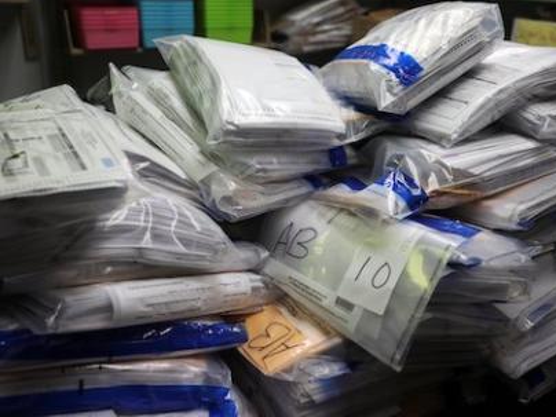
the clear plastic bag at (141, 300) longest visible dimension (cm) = 31
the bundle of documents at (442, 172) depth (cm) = 102
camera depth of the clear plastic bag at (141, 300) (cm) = 90
